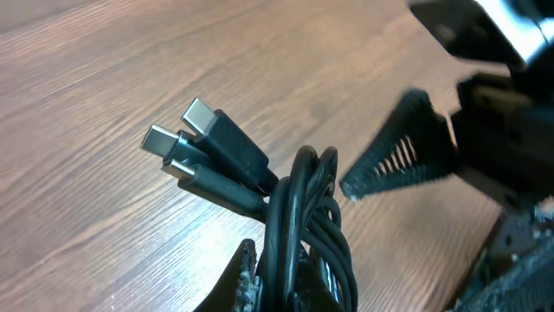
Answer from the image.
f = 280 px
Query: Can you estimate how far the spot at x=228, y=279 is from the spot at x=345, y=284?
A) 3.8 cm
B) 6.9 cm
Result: B
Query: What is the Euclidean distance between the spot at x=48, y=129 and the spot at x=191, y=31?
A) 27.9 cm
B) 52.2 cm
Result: A
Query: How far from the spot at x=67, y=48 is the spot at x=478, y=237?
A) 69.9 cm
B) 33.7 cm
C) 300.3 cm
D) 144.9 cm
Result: A
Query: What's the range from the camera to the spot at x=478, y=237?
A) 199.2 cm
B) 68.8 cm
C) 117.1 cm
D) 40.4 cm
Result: D
